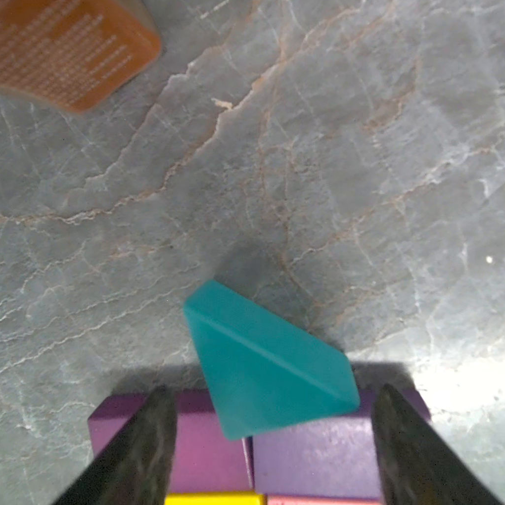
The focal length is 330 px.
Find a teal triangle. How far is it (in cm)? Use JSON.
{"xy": [281, 380], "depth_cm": 9.8}
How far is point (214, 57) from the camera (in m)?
0.12
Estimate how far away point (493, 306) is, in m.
0.12
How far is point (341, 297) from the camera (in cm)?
12.2
